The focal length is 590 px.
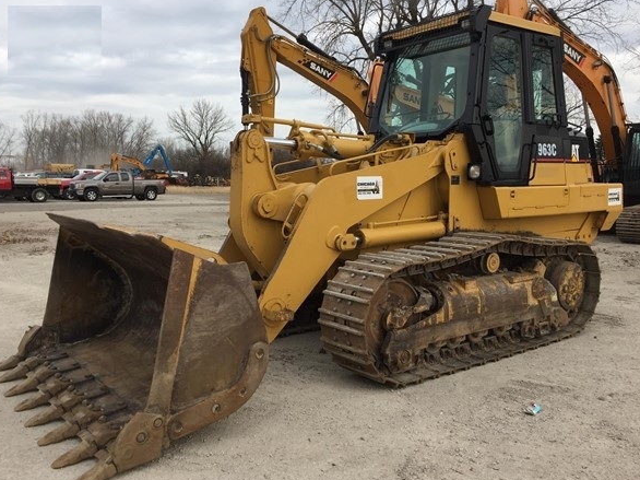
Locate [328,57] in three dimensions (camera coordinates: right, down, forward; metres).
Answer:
(0.11, -2.50, 8.13)

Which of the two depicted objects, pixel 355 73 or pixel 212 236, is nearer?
pixel 355 73

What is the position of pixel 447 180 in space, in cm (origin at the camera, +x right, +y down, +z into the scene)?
(115, -53, 537)

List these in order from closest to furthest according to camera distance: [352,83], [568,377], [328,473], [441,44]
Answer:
[328,473] < [568,377] < [441,44] < [352,83]

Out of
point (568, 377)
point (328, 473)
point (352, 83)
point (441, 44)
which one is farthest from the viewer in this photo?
point (352, 83)

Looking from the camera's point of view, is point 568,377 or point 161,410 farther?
point 568,377

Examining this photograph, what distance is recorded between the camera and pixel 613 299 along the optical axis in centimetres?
772

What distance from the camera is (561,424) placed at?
3904 millimetres

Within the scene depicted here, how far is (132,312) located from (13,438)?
4.98 ft

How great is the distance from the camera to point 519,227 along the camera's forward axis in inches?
239

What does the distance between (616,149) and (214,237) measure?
8.92 metres

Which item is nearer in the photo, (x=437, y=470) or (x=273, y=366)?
(x=437, y=470)

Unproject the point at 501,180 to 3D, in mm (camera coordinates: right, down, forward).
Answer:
(1705, -554, 5579)

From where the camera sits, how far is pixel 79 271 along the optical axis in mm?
4948

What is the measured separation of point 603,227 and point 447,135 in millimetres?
2758

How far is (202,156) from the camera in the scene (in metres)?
56.4

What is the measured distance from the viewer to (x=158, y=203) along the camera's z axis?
91.0ft

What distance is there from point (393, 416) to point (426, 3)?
19.6 m

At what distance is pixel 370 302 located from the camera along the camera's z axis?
13.8 feet

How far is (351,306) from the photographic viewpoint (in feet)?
14.0

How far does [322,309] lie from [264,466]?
1333mm

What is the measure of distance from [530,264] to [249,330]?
3318mm

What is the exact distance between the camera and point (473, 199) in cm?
562
